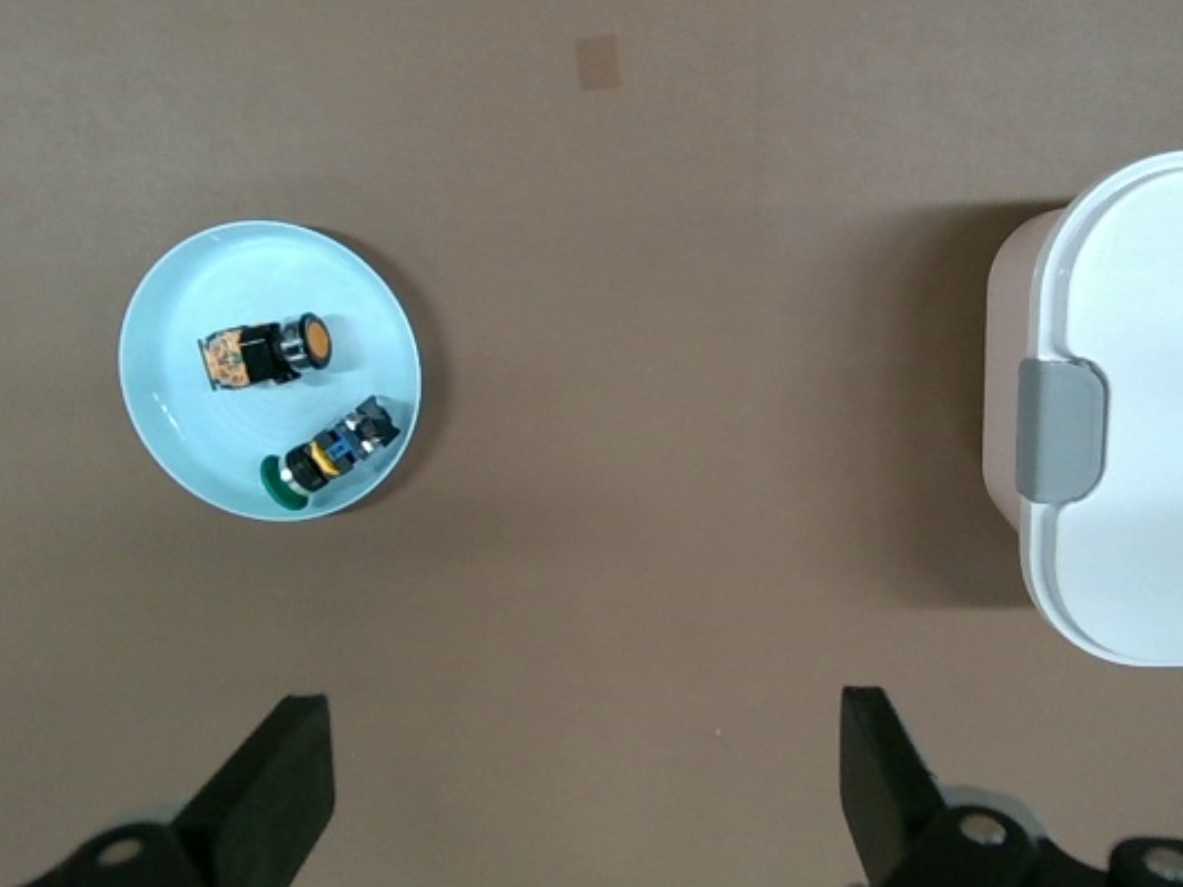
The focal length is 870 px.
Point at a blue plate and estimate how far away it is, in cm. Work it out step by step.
Pixel: (246, 270)
Opposite edges: (160, 260), (380, 481)
Size in pixels = √((380 − 160)² + (481 − 260)²) = 312 px
True size ≈ 18.6 cm
Depth = focal length × true size / size in pixels = 870 × 18.6 / 312 = 51.9 cm
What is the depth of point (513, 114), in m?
0.507
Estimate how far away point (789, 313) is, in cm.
52.6
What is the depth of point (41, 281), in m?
0.529
